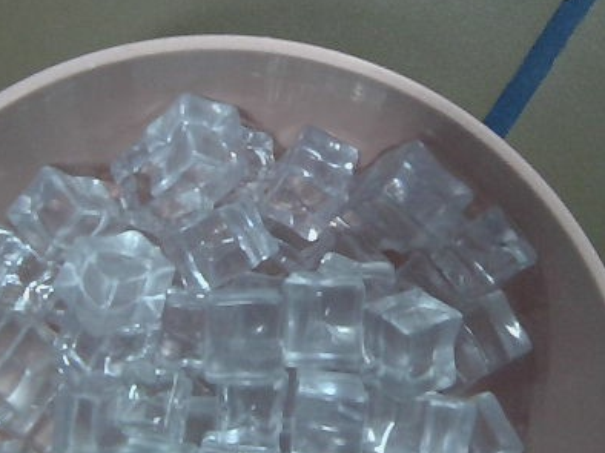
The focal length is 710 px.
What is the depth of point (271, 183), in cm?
20.8
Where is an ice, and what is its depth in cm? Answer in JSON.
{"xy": [410, 329], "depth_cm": 19.6}
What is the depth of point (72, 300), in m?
0.204
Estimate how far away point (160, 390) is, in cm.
20.5
